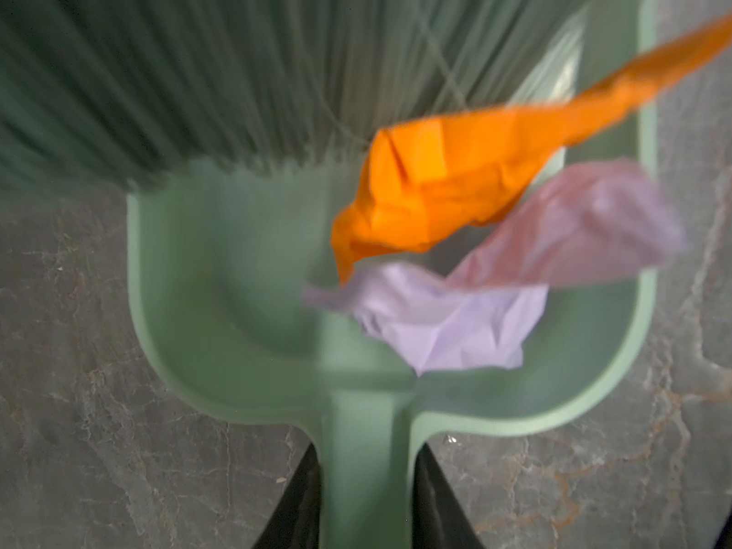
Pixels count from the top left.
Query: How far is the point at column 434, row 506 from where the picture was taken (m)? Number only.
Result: 0.066
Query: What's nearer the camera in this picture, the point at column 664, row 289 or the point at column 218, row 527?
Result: point at column 664, row 289
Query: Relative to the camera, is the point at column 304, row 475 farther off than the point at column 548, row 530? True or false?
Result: false
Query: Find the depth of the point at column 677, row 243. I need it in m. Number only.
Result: 0.093
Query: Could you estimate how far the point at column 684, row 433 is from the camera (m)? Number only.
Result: 0.108
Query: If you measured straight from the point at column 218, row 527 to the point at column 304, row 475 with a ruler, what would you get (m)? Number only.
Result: 0.134
